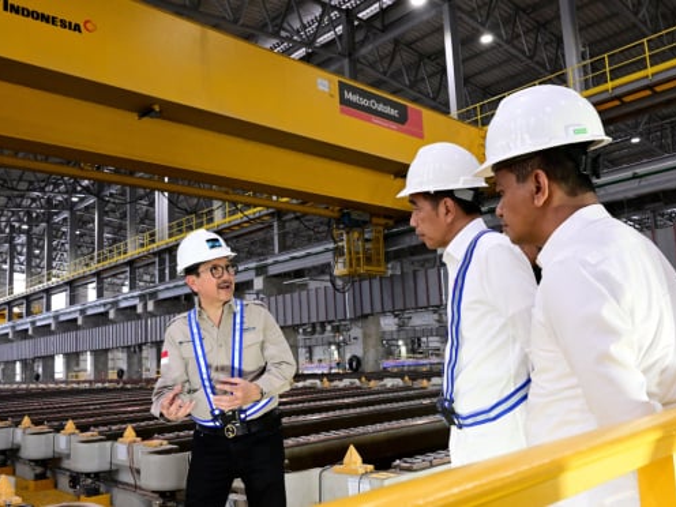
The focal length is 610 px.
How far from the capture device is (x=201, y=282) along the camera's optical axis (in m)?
3.06

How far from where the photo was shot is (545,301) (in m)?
1.24

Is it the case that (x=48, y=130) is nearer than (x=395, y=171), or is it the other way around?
(x=48, y=130)

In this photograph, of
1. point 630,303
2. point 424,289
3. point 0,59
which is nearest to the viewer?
point 630,303

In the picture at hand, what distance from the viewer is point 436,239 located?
85.7 inches

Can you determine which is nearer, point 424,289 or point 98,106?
point 98,106

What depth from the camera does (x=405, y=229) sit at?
509 inches

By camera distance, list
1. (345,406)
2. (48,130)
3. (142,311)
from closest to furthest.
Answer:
(48,130) → (345,406) → (142,311)

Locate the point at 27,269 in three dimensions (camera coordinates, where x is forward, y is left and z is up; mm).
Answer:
(34033, 17296, -875)

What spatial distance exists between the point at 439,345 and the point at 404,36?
14.7m

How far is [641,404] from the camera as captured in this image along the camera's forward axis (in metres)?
1.16

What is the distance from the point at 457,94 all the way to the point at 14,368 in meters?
28.3

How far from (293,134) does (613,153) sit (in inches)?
922

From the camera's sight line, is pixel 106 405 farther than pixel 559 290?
Yes

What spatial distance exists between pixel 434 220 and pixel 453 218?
2.6 inches

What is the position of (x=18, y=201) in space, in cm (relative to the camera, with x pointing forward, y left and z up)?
(3458, 1812, 297)

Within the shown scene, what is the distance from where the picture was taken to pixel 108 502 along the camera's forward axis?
4596 millimetres

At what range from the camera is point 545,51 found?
19.6 m

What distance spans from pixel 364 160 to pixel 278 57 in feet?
6.00

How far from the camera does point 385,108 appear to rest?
8.11 metres

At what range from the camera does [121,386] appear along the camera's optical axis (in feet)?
52.6

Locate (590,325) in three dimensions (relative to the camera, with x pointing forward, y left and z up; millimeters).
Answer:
(1138, -465, -132)

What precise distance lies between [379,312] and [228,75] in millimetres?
9106
